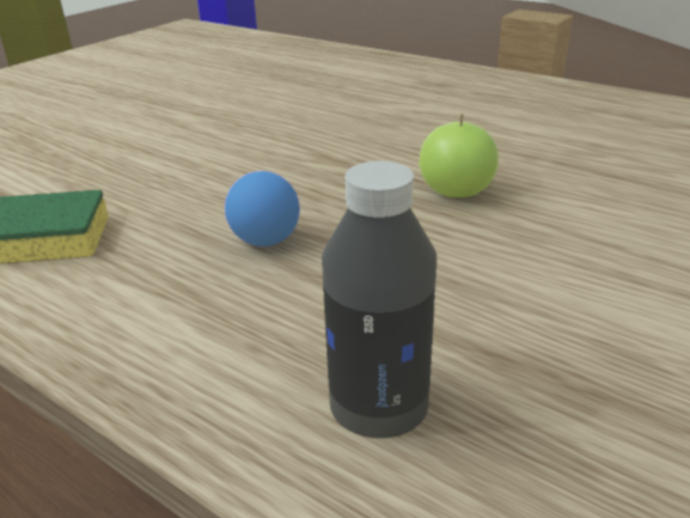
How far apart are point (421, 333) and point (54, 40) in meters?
2.63

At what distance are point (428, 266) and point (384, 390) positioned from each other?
0.223 feet

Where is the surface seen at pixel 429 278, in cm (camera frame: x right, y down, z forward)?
(3.9, 0.9, 30.5)

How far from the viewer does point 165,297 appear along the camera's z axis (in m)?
0.46

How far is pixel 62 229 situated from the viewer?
491mm

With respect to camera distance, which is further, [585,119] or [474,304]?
[585,119]

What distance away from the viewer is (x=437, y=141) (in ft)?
1.79

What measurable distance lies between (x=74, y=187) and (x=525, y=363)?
43.8cm

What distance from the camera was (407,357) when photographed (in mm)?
319

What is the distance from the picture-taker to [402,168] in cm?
30.0

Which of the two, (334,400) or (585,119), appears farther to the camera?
(585,119)

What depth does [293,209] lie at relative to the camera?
0.49 metres

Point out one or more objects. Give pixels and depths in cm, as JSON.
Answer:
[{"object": "sponge", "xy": [29, 227], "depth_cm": 49.4}, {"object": "ball", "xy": [262, 208], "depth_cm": 47.6}, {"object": "bottle", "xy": [379, 305], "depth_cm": 29.9}]

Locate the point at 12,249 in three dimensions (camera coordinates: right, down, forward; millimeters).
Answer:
(-248, -7, 495)

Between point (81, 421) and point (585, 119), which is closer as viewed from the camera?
point (81, 421)

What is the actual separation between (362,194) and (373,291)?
0.142ft

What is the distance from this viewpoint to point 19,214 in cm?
51.2

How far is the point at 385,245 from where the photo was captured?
0.29 meters
